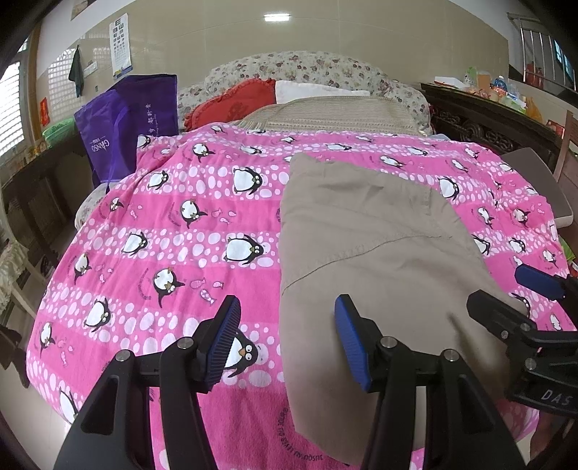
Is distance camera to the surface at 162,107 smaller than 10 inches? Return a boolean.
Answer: False
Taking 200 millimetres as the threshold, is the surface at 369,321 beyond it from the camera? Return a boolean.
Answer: False
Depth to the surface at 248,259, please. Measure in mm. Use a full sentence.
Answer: In this image, the depth of the surface at 248,259 is roughly 271 millimetres.
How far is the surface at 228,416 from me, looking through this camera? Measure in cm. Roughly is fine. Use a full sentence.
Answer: The surface at 228,416 lies at roughly 13 centimetres from the camera.
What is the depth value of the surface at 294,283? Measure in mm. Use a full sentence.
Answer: The camera sees the surface at 294,283 at a depth of 171 millimetres.
